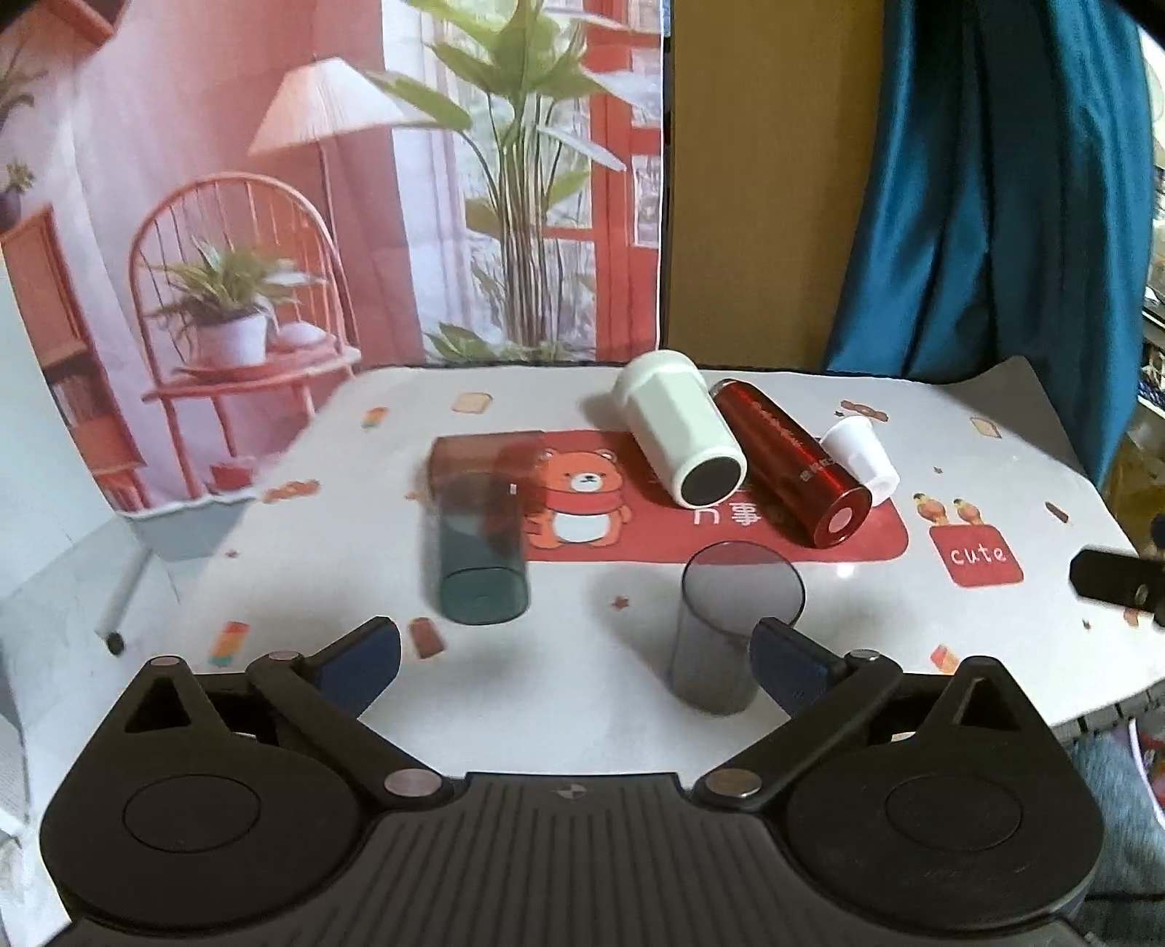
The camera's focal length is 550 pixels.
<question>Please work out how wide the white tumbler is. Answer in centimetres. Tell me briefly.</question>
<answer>The white tumbler is approximately 7.5 cm in width.</answer>
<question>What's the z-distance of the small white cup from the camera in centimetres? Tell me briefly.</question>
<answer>The small white cup sits 43.7 cm from the camera.</answer>
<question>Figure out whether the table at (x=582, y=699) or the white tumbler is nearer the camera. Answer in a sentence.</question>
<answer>In the depth comparison of the white tumbler and the table, the closer one is the table.</answer>
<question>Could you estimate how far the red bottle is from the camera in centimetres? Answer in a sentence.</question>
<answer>The estimated depth of the red bottle from the camera is 42.6 cm.</answer>
